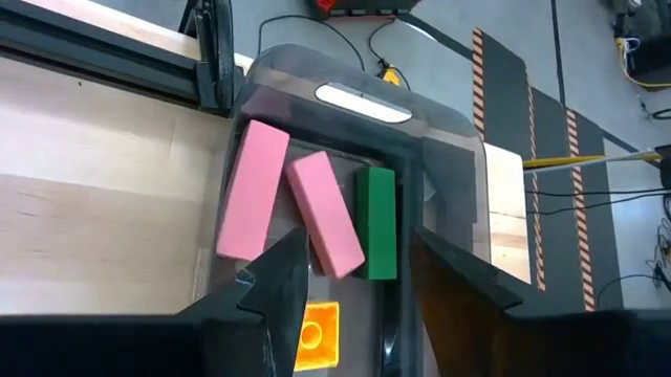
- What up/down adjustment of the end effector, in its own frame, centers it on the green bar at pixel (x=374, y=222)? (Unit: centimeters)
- In the gripper's frame, the vertical correction needed to align with the green bar at pixel (x=374, y=222) is 4.4 cm down.
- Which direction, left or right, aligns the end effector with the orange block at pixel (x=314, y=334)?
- For the orange block at pixel (x=314, y=334), it's left.
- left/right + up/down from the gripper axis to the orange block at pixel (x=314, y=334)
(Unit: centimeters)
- Move the gripper 2.1 cm left and 8.3 cm down.
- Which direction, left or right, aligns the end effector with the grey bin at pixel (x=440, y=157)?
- For the grey bin at pixel (x=440, y=157), it's right.
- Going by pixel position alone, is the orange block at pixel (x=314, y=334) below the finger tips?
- Yes.
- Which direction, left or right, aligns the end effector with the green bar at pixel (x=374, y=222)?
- For the green bar at pixel (x=374, y=222), it's right.
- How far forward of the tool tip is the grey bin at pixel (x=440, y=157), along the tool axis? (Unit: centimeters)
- 15.0 cm forward.
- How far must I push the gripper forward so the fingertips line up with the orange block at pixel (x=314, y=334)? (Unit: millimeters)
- Roughly 48 mm.
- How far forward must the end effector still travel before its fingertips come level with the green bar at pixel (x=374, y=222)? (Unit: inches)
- Roughly 4.1 in ahead of the tips.
